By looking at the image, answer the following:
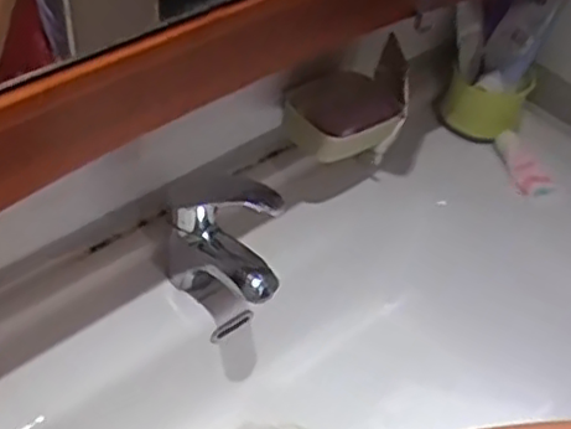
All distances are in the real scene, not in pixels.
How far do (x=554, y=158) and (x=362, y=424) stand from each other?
1.303 ft

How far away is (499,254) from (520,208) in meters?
0.060

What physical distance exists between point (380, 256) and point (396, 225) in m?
0.042

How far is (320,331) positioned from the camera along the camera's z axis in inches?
33.82

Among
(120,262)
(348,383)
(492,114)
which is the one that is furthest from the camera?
(492,114)

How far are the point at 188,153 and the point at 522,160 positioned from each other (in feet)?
1.300

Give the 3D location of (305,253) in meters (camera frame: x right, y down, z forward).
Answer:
(0.023, 0.045, 0.873)

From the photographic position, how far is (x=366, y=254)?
2.927 ft

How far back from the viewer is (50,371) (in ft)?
2.377

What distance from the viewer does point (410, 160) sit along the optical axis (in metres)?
0.910

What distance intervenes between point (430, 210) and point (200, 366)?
12.97 inches

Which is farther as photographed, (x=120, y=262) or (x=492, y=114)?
(x=492, y=114)

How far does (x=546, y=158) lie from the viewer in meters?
0.929

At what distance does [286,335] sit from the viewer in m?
0.845

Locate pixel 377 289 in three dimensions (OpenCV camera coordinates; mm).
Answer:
(107, 88, 887)

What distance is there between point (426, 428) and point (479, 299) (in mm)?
160

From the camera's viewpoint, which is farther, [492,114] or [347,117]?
[492,114]

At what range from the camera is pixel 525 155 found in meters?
0.923

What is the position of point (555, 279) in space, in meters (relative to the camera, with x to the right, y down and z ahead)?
(0.301, 0.073, 0.865)

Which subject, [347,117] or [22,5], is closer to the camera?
[347,117]

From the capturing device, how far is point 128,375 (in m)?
0.764

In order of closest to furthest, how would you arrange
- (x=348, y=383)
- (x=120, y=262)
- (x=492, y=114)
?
1. (x=120, y=262)
2. (x=348, y=383)
3. (x=492, y=114)

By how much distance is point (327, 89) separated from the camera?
31.60 inches
